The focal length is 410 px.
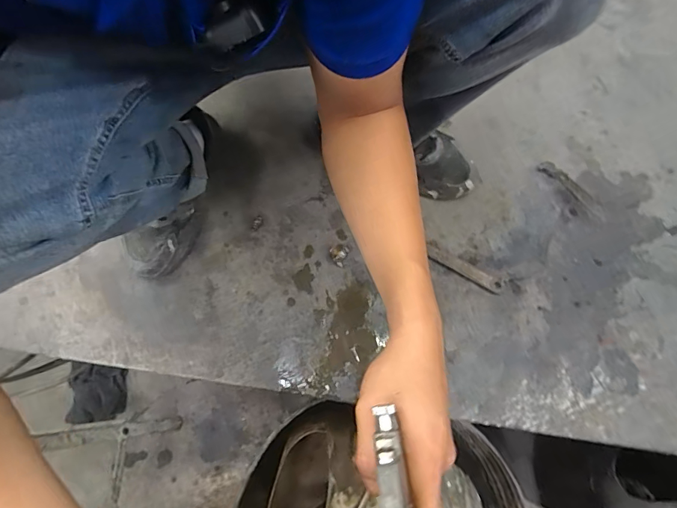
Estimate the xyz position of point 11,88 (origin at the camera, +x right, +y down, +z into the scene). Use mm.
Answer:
(-237, -120, 300)

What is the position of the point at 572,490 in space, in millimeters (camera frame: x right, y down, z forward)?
(472, 477, 833)

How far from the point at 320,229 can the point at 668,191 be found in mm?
621

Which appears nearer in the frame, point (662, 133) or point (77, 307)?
point (77, 307)

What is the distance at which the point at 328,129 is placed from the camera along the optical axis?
1.361ft

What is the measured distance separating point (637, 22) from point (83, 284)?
122.7 centimetres

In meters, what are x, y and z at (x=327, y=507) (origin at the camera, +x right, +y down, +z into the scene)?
(-0.016, 0.384, 0.627)

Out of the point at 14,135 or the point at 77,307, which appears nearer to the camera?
the point at 14,135

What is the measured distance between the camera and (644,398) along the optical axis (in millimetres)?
620

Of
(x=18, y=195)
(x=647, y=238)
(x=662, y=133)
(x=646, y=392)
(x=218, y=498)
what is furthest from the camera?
(x=218, y=498)

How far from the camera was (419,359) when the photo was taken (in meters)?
0.31

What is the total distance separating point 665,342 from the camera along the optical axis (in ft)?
2.11

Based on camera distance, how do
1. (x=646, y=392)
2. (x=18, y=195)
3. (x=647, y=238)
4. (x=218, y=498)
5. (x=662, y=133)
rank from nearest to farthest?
(x=18, y=195)
(x=646, y=392)
(x=647, y=238)
(x=662, y=133)
(x=218, y=498)

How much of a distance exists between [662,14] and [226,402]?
4.567 feet

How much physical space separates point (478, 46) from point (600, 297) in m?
0.53

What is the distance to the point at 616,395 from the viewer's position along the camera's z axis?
2.038 feet

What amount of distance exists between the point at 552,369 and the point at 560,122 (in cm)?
47.7

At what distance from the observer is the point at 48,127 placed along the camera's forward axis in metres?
0.31

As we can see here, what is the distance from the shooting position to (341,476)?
2.140 ft

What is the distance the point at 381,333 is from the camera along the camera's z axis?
654 mm

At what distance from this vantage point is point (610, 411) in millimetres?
615

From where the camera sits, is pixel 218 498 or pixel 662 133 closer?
pixel 662 133

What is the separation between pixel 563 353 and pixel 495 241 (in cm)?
20.4
